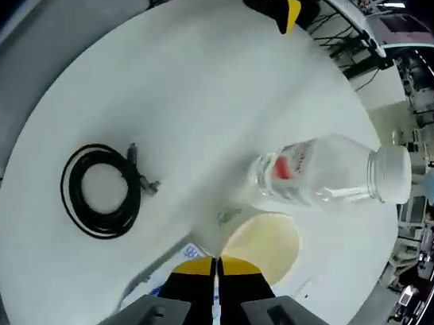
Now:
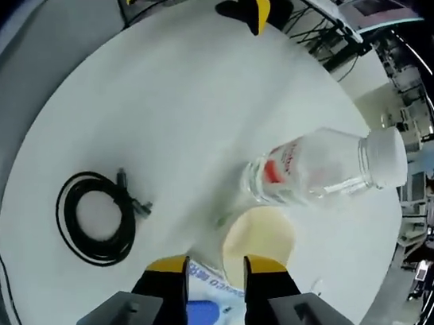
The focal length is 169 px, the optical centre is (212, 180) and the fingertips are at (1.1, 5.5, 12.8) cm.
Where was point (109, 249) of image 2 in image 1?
[111, 222]
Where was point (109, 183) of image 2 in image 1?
[118, 157]
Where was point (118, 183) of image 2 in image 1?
[129, 158]
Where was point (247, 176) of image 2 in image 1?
[256, 168]
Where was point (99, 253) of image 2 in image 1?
[101, 226]
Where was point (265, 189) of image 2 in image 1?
[274, 184]
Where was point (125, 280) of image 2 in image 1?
[124, 255]
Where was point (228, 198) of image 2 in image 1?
[235, 187]
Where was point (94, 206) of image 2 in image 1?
[101, 178]
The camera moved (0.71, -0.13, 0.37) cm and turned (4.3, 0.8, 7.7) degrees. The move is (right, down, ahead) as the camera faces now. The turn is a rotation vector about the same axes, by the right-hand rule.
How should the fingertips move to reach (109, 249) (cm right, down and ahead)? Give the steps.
Match in image 1: (111, 222)
Lens distortion: too large to triangulate
Depth by eye: about 15.6 cm
Right of the camera: about -12.0 cm
Down from the camera: about 8.0 cm
From the fingertips = (right, down, depth) - fingertips = (-12.0, 8.0, 15.6) - (1.1, 5.5, 12.8) = (-13.1, 2.5, 2.8) cm
Would closing now pinch that exact spot? no
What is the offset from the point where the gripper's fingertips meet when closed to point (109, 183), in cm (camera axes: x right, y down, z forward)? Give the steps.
Match in image 1: (118, 157)
Lens distortion: too large to triangulate
Depth by eye: about 15.7 cm
Right of the camera: about -11.2 cm
Down from the camera: about 0.3 cm
From the fingertips = (right, down, depth) - fingertips = (-11.2, 0.3, 15.7) - (1.1, 5.5, 12.8) = (-12.3, -5.2, 2.9) cm
Would closing now pinch that exact spot? no
